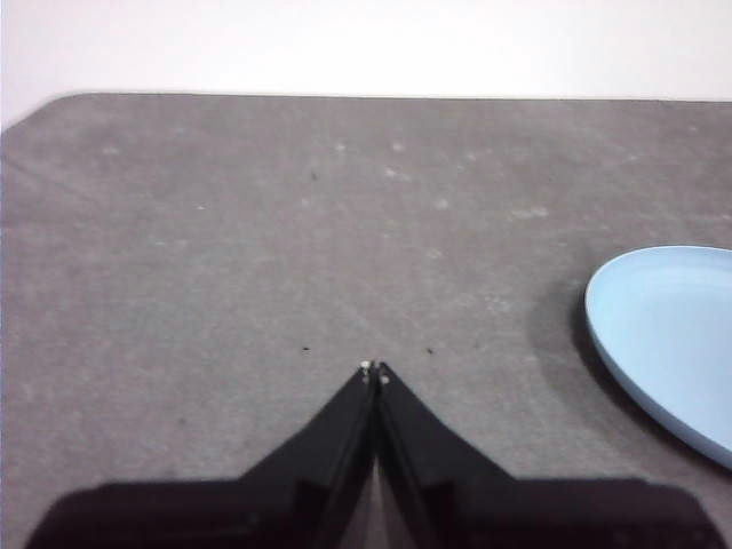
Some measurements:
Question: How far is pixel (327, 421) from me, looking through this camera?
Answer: 9.8 cm.

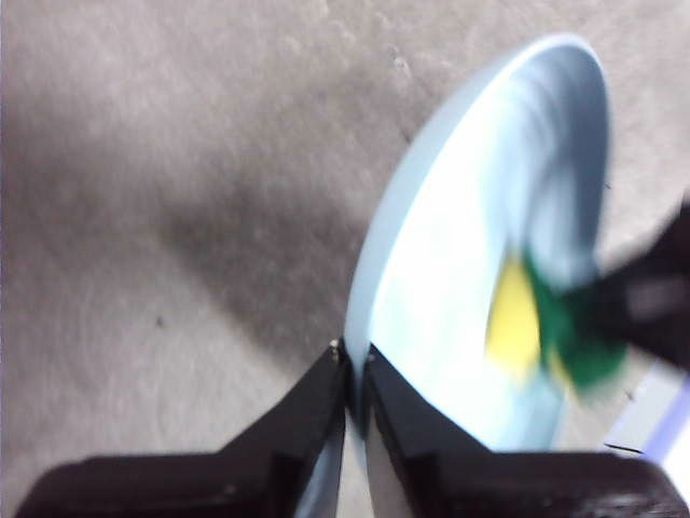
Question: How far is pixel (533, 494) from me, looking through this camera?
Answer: 5.2 cm.

